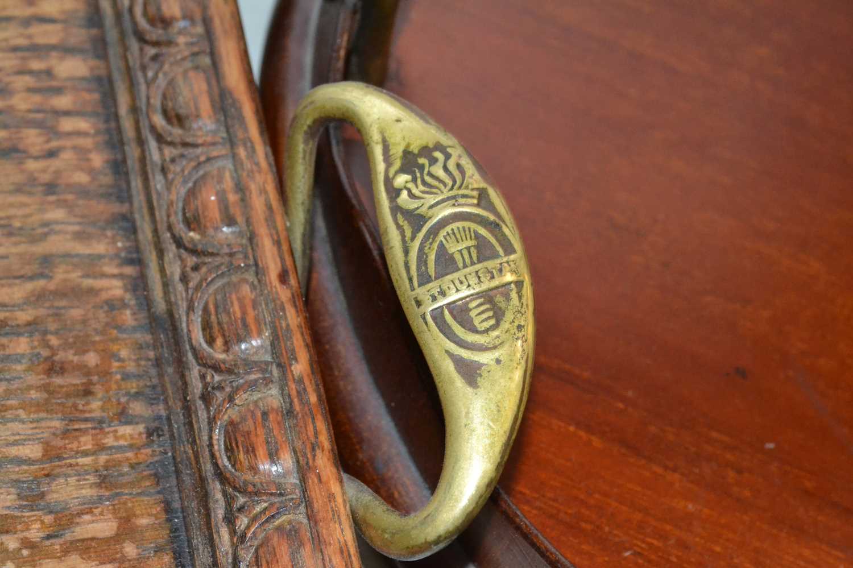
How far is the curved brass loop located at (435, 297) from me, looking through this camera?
Looks like 30.1 centimetres.
